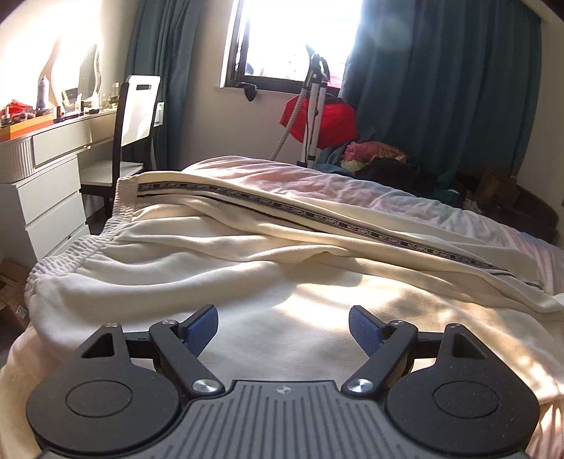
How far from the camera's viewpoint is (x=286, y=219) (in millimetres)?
396

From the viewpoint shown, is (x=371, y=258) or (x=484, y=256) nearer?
(x=371, y=258)

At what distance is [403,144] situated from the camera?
4.922 feet

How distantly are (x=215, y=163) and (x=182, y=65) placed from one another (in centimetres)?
138.9

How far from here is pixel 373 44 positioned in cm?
118.0

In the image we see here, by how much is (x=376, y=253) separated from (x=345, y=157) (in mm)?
1192

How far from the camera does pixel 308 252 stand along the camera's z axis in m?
0.340

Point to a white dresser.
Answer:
[46,183]

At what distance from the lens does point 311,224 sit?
0.398m

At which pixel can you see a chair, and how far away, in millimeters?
[135, 116], 1033 millimeters

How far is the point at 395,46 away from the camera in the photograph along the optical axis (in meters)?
1.154

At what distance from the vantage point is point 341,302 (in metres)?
0.287

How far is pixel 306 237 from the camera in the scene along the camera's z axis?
1.200 feet

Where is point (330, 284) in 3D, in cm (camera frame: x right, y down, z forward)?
(5.7, 5.0, 31.3)

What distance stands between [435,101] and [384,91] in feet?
1.229

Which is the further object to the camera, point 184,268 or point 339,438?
point 184,268

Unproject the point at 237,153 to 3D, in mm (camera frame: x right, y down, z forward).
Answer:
(-326, -631, 1736)

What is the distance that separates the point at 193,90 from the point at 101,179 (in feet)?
3.040

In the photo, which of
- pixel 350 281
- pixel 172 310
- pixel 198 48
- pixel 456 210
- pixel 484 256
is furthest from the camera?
pixel 198 48
